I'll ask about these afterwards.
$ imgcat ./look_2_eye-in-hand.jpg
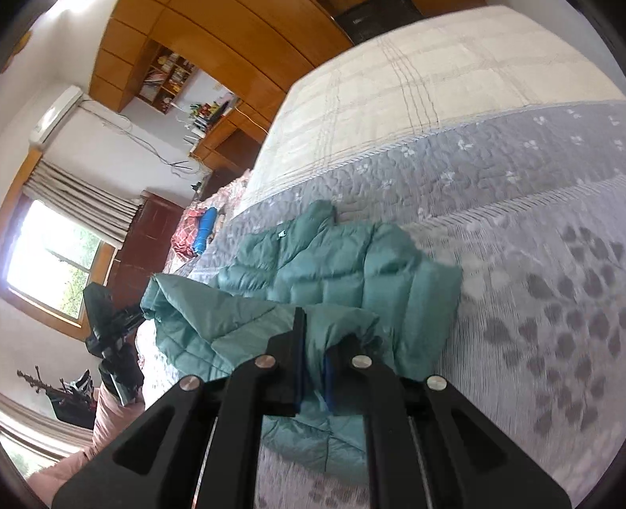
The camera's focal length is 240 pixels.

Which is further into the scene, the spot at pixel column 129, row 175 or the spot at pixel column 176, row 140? I think the spot at pixel column 176, row 140.
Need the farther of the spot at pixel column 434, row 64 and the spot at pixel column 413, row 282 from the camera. Looks like the spot at pixel column 434, row 64.
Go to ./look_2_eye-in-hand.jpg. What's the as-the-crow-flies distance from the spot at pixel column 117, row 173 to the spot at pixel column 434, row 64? Close to 3.0m.
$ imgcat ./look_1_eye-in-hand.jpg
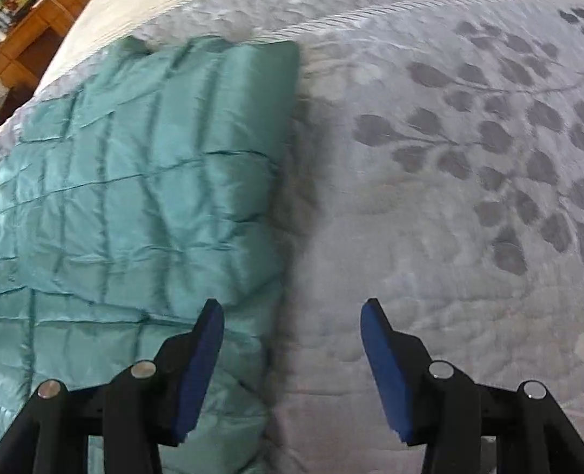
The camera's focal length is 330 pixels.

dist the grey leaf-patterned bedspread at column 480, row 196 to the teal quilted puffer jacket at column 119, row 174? I get 0.2m.
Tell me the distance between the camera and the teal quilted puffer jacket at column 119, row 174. 0.2m.
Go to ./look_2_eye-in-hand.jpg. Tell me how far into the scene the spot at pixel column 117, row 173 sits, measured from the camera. Close to 2.0m.
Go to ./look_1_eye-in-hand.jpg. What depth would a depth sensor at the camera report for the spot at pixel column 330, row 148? I'd estimate 0.2m.
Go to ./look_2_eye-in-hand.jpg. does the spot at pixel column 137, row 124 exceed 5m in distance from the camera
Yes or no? No.
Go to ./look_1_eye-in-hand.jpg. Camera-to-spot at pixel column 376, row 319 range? About 0.1m.
